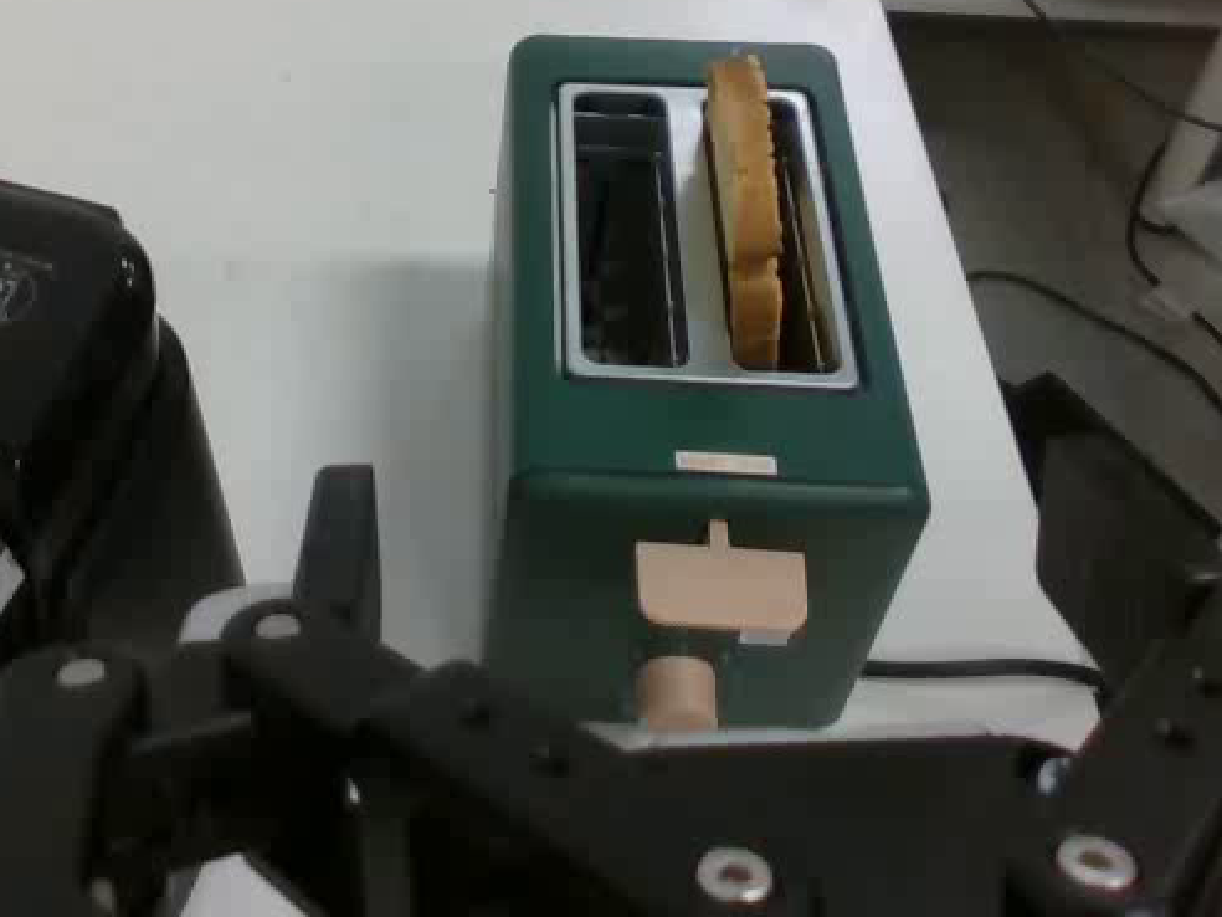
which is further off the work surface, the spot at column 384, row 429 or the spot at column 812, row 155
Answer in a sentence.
The one that's higher is the spot at column 812, row 155.
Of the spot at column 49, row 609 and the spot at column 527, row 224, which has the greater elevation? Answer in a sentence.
The one that's higher is the spot at column 49, row 609.
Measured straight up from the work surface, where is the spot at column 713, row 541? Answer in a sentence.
The spot at column 713, row 541 is 144 millimeters above the work surface.
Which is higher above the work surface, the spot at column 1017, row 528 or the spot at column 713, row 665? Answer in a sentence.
Of the spot at column 1017, row 528 and the spot at column 713, row 665, the spot at column 713, row 665 is higher.
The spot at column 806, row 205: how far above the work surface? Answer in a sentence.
Relative to the work surface, the height of the spot at column 806, row 205 is 155 millimeters.
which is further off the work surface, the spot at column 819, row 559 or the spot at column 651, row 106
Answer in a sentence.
Of the spot at column 819, row 559 and the spot at column 651, row 106, the spot at column 651, row 106 is higher.
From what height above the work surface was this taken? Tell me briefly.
The camera is 521 millimeters above the work surface.
